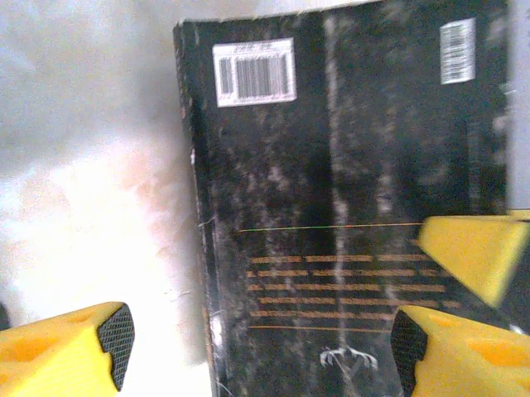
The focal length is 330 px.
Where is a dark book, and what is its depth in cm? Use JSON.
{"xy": [346, 124], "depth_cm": 15.3}
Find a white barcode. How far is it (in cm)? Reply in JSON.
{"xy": [457, 35], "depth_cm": 13.9}
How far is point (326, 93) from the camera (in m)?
0.154
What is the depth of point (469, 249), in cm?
13.1
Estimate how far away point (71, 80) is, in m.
0.164
